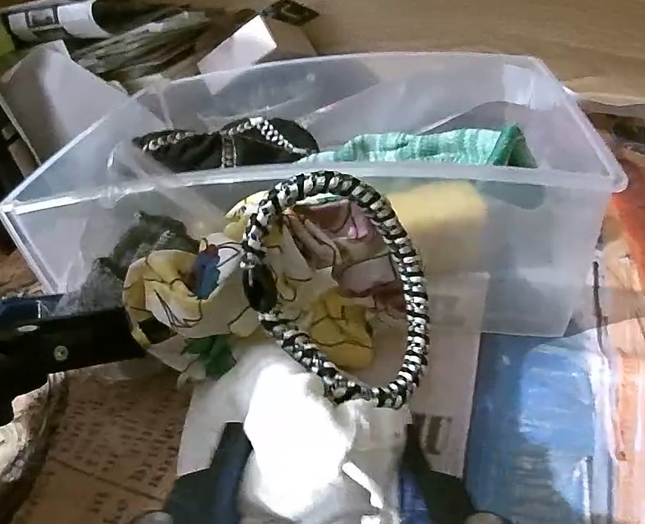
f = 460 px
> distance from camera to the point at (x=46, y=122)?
about 32.0 cm
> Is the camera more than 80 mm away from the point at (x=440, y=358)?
yep
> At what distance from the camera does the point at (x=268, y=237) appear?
about 11.8 cm
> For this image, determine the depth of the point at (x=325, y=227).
about 12.6 cm
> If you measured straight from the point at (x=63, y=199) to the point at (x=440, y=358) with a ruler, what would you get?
about 16.5 cm
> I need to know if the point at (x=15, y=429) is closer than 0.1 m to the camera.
nope
